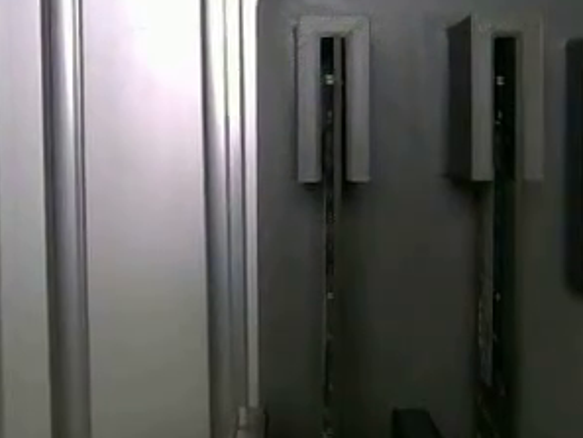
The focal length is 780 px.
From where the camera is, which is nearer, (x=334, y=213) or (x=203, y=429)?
(x=334, y=213)

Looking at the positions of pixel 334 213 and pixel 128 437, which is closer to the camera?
pixel 334 213

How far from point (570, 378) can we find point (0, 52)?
0.520 ft

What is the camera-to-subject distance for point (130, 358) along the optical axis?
19.4 cm

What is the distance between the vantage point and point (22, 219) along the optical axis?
7.51 inches

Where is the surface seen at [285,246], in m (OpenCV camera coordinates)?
(-0.002, 0.006, 0.184)

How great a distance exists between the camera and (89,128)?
18.8cm

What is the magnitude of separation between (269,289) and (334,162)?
41mm

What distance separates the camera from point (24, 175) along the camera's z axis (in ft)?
0.62

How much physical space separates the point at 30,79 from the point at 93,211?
1.42 inches

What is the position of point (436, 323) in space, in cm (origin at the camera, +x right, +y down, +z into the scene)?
(3.4, 2.4, 18.6)

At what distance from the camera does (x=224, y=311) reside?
0.20m

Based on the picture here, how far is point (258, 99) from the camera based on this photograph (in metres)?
0.18

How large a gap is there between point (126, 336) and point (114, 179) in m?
0.04

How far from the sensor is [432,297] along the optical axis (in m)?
0.19

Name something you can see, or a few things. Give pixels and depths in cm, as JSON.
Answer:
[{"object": "ram", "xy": [330, 272], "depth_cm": 18.1}]

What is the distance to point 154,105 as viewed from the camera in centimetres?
18.8
